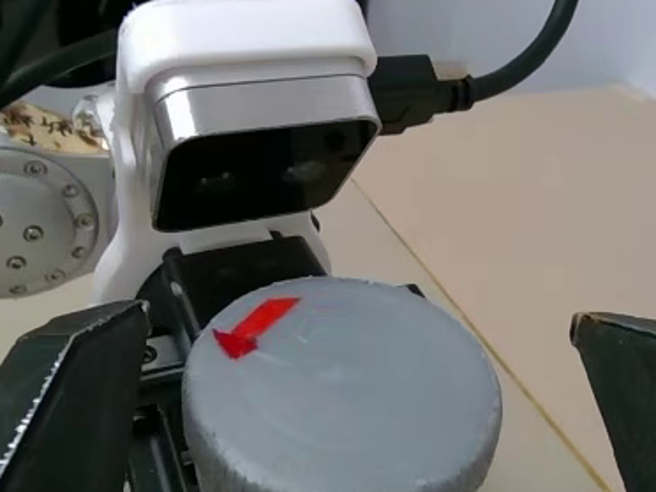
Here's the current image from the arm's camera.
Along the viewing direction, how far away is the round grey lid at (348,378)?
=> Around 9.7 cm
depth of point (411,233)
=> Around 50.6 cm
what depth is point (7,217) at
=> Around 19.1 cm
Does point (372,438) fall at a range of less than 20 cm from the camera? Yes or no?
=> Yes
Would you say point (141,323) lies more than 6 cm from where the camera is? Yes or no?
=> Yes
